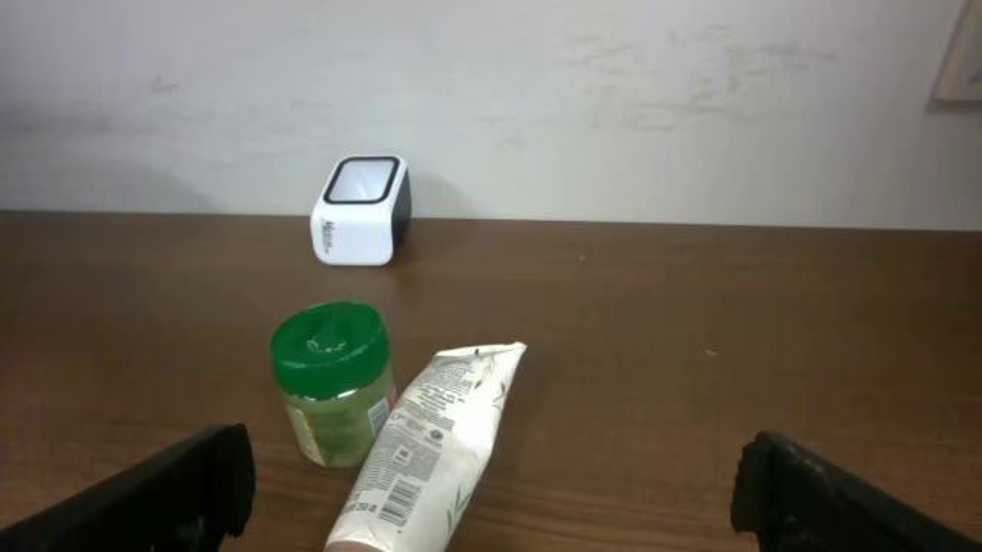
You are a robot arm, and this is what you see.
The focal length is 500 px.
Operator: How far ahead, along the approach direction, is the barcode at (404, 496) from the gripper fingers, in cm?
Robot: 10.0
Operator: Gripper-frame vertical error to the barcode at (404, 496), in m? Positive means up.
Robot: -0.124
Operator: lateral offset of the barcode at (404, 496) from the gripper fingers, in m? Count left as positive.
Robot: 0.040
